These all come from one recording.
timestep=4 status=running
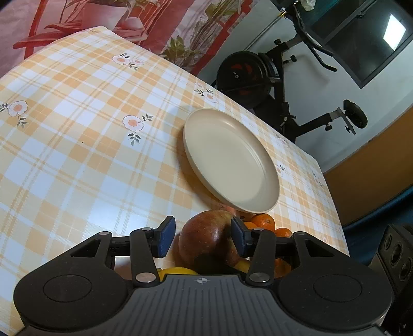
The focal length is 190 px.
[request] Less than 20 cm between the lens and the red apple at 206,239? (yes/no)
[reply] Yes
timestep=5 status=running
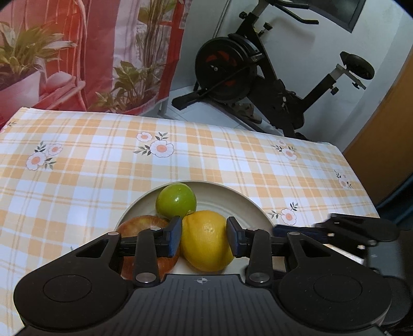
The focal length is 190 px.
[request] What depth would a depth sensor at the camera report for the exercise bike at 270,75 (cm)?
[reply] Roughly 97.5 cm.
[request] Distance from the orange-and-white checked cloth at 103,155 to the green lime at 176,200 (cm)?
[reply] Around 15.1 cm.
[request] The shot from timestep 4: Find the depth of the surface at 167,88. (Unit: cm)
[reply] The camera is 33.9 cm from the surface at 167,88.
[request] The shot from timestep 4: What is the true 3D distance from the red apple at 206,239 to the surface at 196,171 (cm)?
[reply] That's roughly 10.7 cm.
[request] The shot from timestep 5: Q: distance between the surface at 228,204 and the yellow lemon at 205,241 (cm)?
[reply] approx 9.3 cm
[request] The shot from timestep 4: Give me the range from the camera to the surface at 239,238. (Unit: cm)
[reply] Somewhere near 11.7 cm.
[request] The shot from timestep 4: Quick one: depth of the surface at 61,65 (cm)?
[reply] The camera is 21.4 cm from the surface at 61,65.
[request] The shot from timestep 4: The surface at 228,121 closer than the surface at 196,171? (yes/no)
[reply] No
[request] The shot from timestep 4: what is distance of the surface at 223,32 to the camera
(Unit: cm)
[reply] That's 77.7 cm.
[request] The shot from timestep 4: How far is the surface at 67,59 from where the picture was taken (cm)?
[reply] Its depth is about 22.7 cm.
